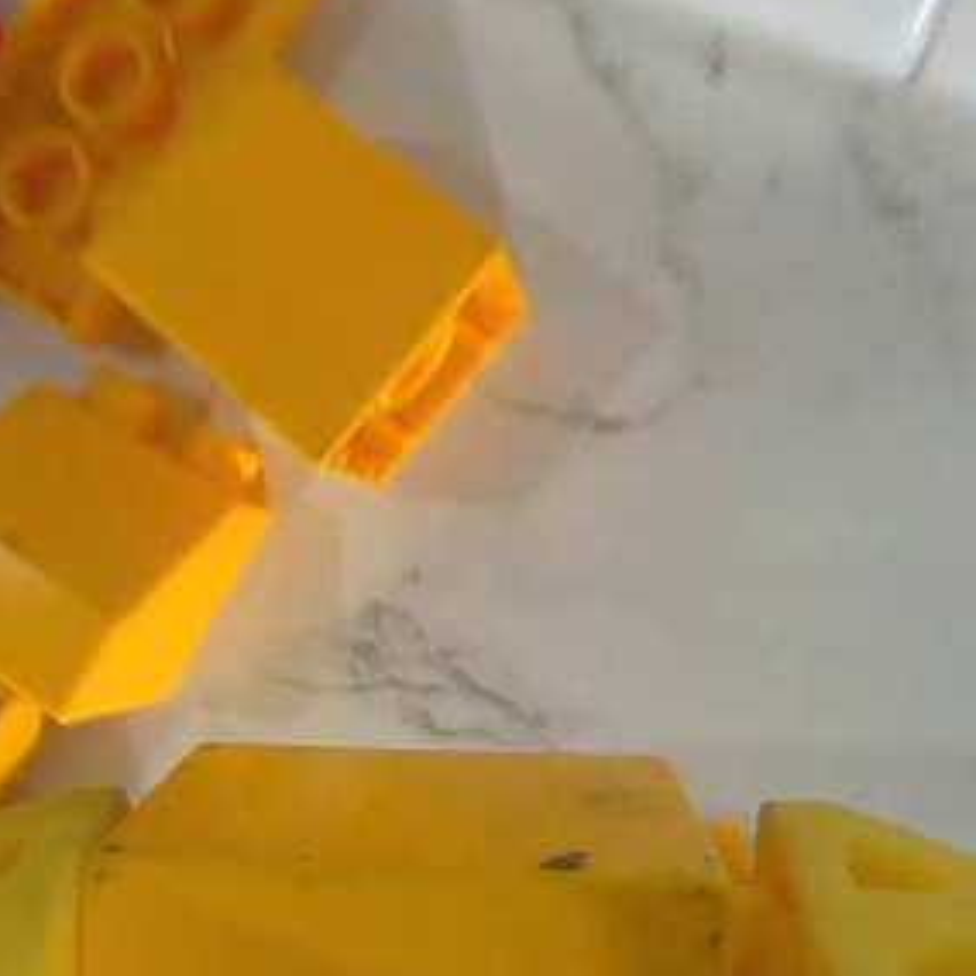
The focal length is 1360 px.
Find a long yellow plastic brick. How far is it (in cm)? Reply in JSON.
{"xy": [328, 328], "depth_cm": 14.8}
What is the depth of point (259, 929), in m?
0.079
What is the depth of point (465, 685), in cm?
17.0
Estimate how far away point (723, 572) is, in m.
0.168
